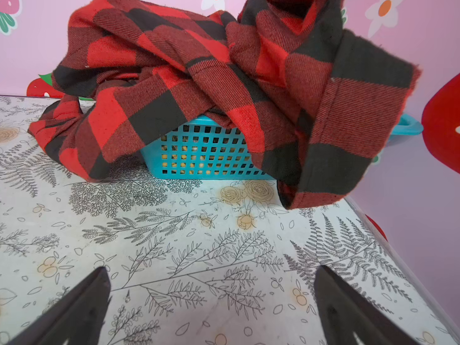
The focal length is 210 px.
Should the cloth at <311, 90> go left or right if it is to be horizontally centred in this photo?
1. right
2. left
2
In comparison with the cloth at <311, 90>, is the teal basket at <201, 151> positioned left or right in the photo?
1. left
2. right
1
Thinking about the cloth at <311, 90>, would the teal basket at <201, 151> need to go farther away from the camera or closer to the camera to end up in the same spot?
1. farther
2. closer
2
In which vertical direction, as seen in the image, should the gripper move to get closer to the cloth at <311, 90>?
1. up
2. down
1
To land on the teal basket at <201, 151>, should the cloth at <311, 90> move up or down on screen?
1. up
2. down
2
